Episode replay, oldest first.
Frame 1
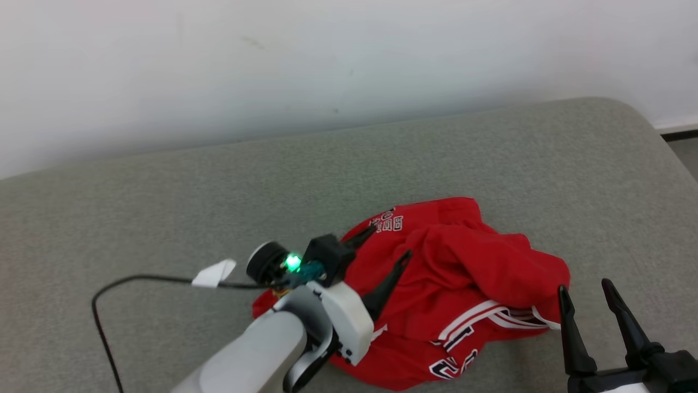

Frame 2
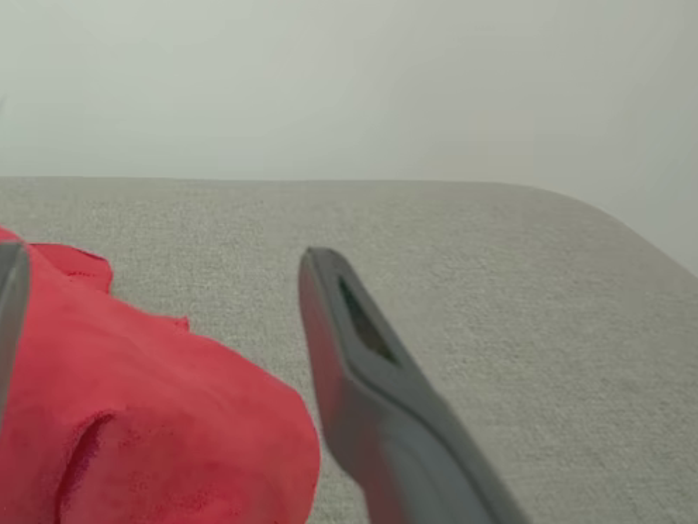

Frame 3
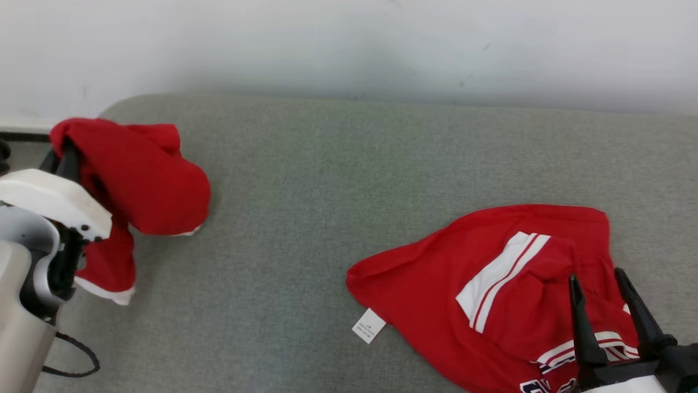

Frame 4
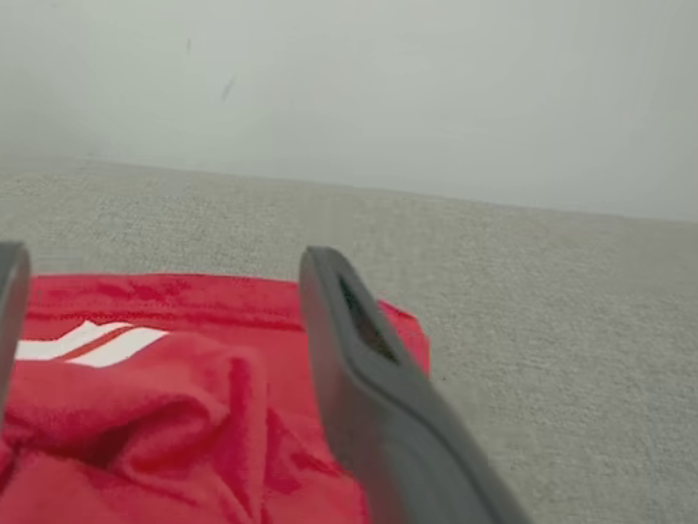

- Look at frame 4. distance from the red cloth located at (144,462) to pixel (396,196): 26.4 centimetres
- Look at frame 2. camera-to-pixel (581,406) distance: 31.3 centimetres
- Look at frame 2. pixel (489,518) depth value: 7.0 centimetres
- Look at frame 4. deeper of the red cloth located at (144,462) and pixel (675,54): pixel (675,54)
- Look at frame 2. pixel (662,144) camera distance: 76.1 centimetres
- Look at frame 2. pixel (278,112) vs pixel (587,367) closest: pixel (587,367)
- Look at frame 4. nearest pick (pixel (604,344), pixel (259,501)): pixel (259,501)
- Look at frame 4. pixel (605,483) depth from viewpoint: 23.5 centimetres
